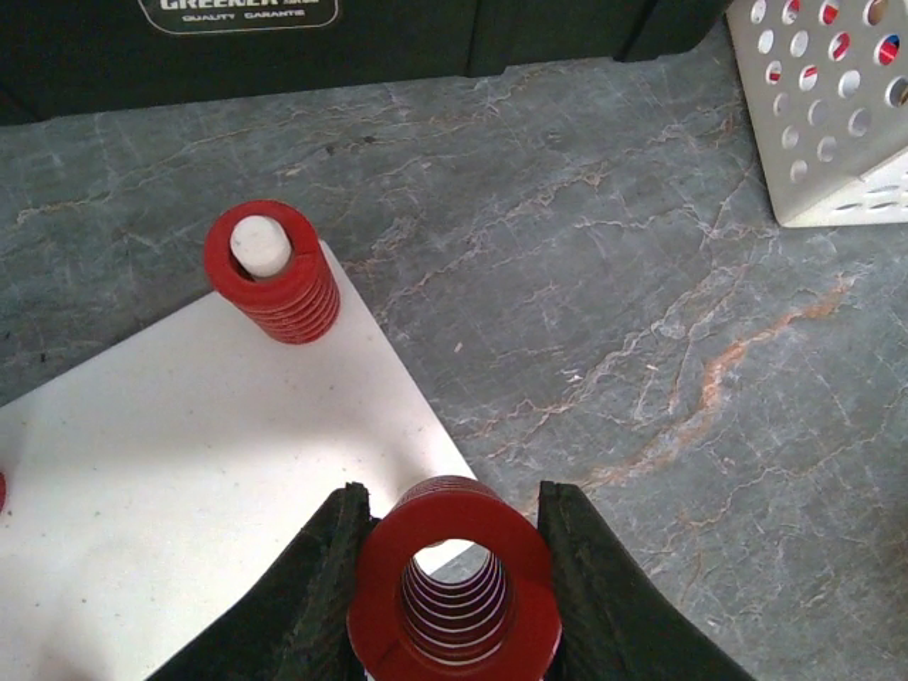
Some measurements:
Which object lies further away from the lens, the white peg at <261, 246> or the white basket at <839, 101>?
The white basket, by depth.
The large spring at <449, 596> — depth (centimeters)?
It's roughly 10 centimeters from the lens.
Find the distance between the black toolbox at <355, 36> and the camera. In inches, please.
About 8 inches.
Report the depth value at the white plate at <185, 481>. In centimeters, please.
Around 18 centimeters.
